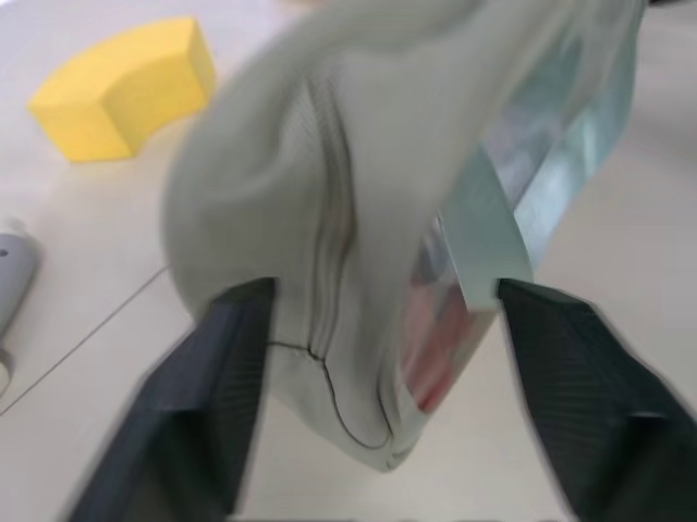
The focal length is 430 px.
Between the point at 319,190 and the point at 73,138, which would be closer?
the point at 319,190

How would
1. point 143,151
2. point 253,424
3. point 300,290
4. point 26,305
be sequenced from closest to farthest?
point 253,424 < point 300,290 < point 26,305 < point 143,151

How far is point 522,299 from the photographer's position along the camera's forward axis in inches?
3.56

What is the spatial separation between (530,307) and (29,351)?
264 millimetres

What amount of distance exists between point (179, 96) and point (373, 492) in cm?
30.1

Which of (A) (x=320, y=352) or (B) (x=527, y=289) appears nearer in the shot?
(B) (x=527, y=289)

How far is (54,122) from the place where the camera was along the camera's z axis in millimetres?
289

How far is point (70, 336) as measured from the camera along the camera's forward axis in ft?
0.787

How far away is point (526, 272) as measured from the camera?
0.136 metres

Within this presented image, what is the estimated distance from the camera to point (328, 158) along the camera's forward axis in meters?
0.091

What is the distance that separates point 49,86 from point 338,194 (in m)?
0.299

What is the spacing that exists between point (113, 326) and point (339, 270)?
0.190 metres

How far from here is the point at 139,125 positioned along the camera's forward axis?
317mm

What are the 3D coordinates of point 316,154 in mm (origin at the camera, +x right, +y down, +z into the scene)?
(-7, -23, 91)

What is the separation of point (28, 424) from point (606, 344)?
260 millimetres

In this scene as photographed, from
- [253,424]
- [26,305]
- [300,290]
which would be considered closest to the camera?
[253,424]

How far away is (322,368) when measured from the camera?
127mm

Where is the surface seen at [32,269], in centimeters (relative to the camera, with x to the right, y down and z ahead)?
(-19.4, 0.4, 26.0)

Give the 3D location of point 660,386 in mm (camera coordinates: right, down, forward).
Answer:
(46, 18, 63)

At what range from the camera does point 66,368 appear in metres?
0.230

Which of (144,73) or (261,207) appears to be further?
(144,73)

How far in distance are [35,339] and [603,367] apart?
27.9cm

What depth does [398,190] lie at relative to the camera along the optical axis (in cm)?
9.5
